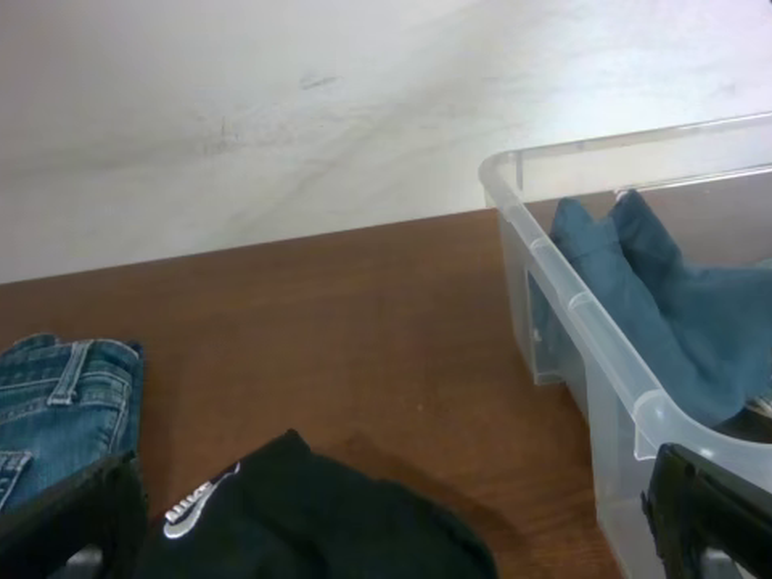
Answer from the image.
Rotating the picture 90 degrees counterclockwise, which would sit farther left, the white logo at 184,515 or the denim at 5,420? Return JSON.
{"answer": "the denim"}
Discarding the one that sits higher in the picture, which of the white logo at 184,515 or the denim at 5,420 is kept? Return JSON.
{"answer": "the white logo"}
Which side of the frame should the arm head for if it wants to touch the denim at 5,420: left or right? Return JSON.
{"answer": "left"}
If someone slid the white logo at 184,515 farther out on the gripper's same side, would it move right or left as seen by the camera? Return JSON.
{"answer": "left"}
